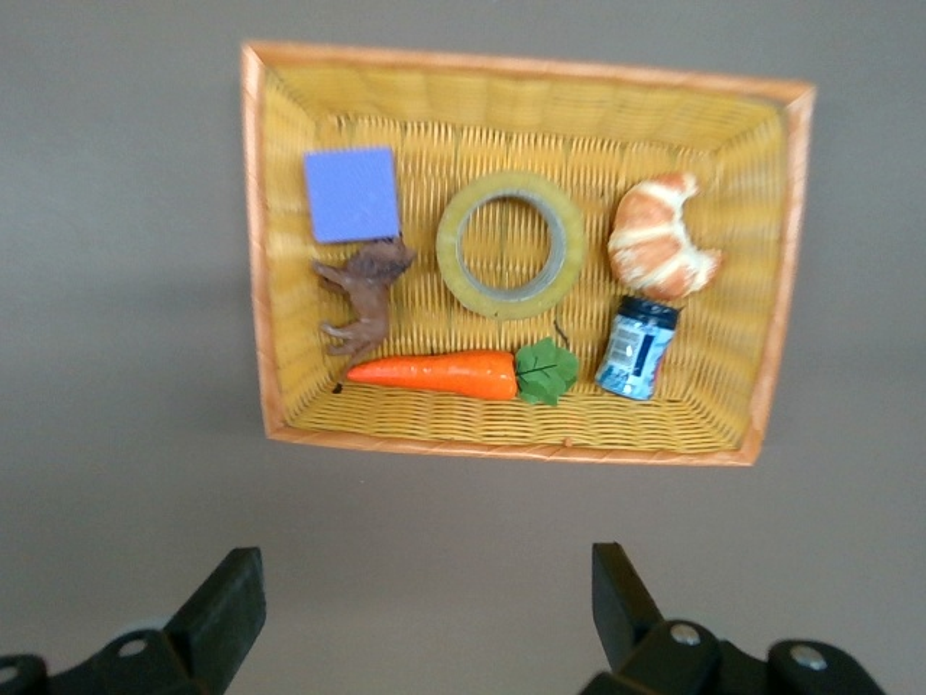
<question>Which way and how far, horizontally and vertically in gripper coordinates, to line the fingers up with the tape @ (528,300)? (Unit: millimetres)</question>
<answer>right: 61, up: 66</answer>
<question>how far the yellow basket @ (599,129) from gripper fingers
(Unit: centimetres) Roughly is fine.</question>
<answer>37</answer>
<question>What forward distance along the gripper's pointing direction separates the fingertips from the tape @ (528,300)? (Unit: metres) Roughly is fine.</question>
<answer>0.27</answer>
